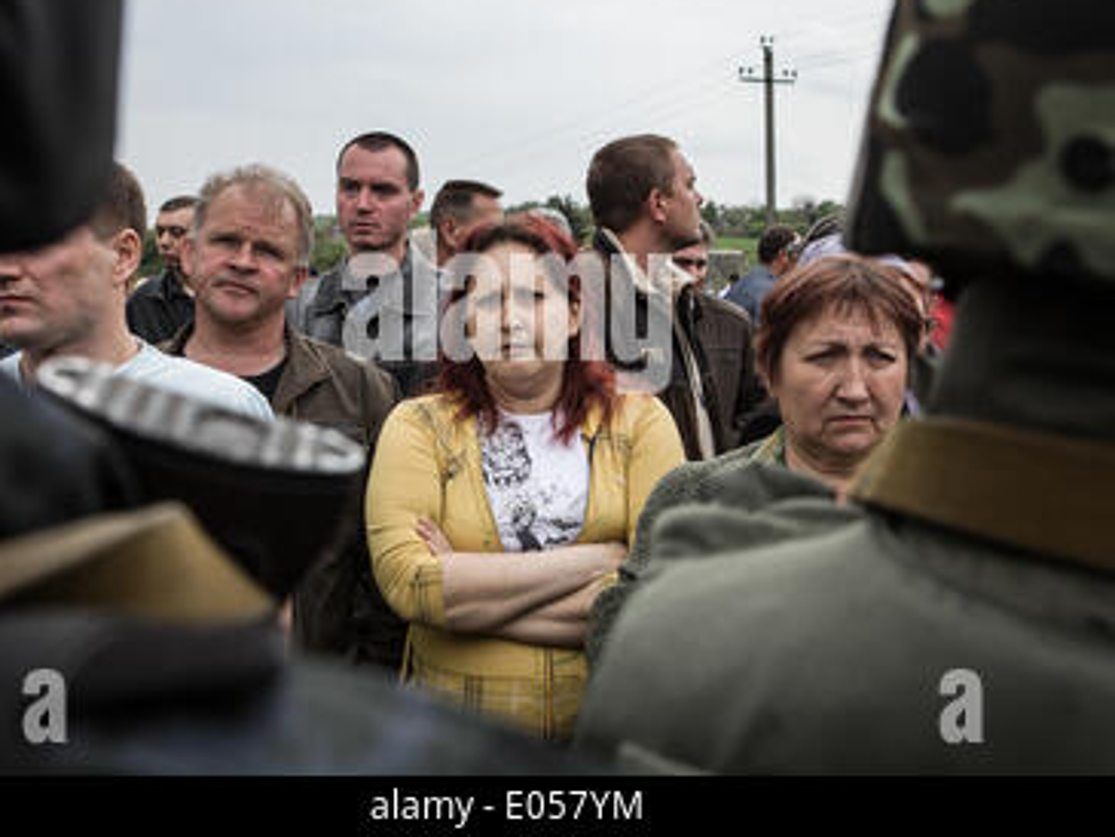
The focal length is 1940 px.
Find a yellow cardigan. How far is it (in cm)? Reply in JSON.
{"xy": [468, 523], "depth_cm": 254.6}
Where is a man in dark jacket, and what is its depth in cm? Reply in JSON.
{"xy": [291, 374], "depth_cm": 286.9}
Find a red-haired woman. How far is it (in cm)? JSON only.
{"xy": [508, 487], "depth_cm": 257.1}
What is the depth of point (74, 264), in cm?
241.6
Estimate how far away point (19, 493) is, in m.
1.38
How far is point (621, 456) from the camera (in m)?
2.62
